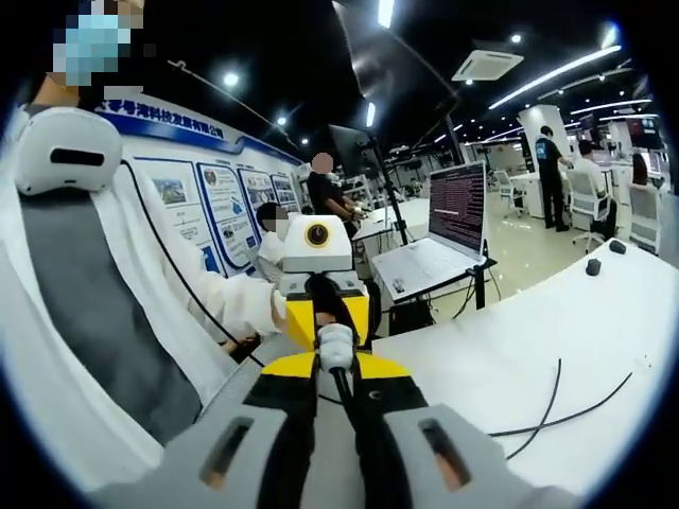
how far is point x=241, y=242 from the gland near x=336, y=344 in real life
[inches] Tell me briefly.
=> The straight-line distance between the gland near x=336, y=344 and point x=241, y=242 is 89.5 inches.
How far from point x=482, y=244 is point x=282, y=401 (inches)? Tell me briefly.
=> The straight-line distance between point x=282, y=401 and point x=482, y=244 is 21.4 inches.
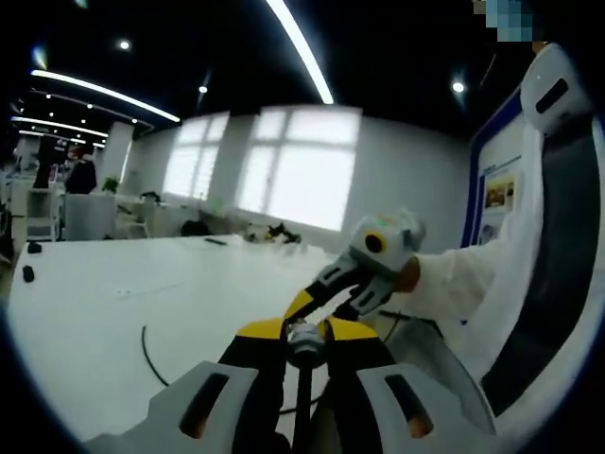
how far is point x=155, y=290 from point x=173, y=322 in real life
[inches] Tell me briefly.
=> The straight-line distance between point x=173, y=322 and point x=155, y=290 is 7.1 inches.
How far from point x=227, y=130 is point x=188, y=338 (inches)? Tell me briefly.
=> The straight-line distance between point x=188, y=338 and point x=227, y=130 is 128.6 inches.
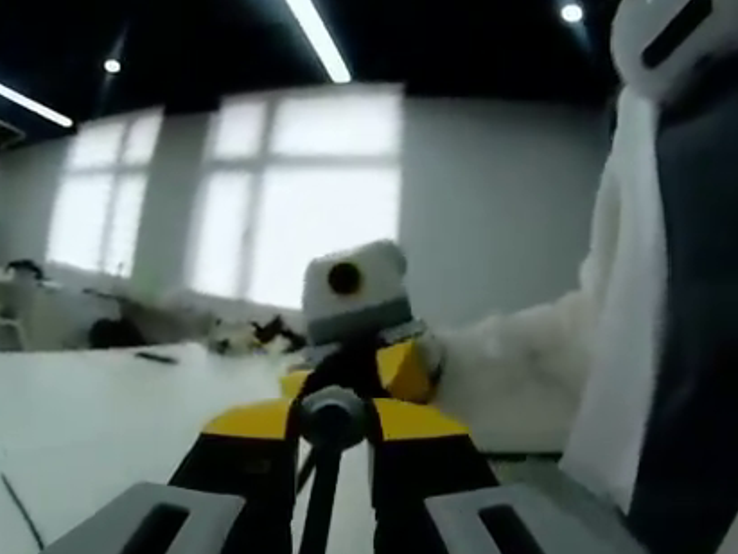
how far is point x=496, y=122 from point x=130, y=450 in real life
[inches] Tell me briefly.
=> The straight-line distance between point x=130, y=450 and point x=496, y=122 is 104.5 inches.
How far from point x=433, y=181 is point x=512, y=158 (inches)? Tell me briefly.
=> The straight-line distance between point x=512, y=158 and point x=433, y=181 is 22.8 inches.
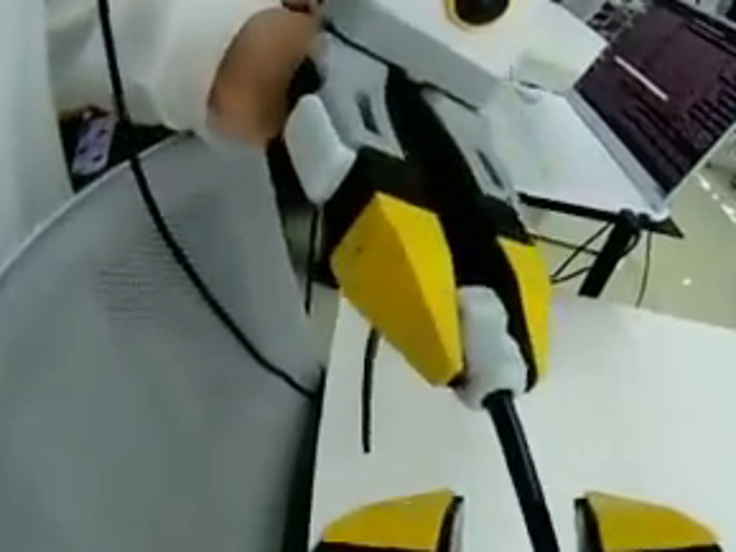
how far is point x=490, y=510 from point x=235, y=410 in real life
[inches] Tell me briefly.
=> The straight-line distance between point x=235, y=410 and point x=490, y=510 is 8.3 inches.
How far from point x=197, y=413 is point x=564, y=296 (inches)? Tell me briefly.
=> The straight-line distance between point x=564, y=296 and point x=197, y=413 is 19.1 inches.
